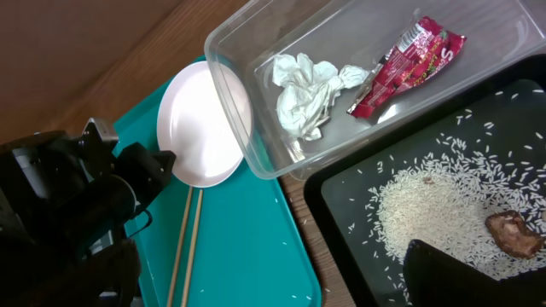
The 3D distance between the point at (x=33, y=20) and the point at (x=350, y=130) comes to 486 millimetres.
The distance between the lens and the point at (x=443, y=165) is 297 millimetres.
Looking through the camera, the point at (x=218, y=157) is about 421 millimetres away.
